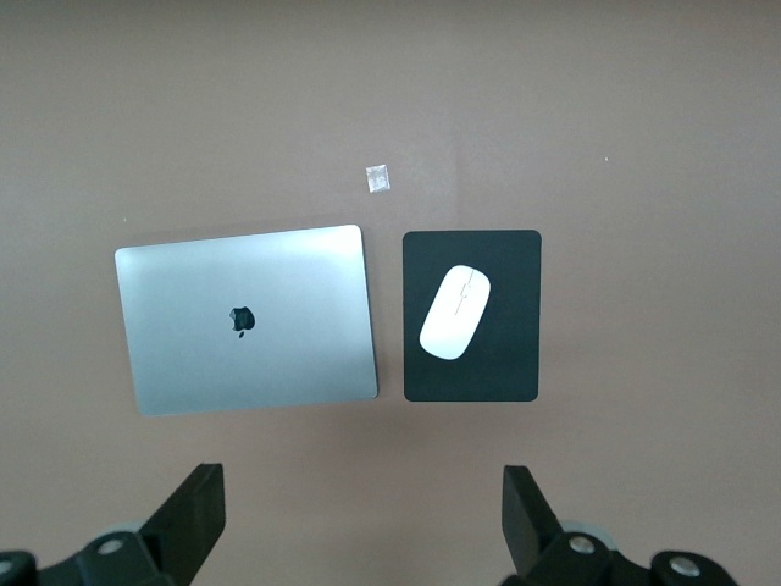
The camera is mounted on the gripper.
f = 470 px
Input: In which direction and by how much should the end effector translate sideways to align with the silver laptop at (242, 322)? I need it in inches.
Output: Something like 6.8 inches to the left.
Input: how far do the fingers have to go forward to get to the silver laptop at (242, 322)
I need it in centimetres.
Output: That'd be 40.3 centimetres.
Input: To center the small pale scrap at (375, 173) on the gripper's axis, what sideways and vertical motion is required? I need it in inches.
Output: The gripper should go 0.5 inches to the left and 6.8 inches up.
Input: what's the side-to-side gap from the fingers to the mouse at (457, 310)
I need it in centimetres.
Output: Probably 8.4 centimetres to the right.
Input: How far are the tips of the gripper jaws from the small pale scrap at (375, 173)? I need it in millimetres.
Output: approx 440 millimetres
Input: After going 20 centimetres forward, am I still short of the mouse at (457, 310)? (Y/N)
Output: Y
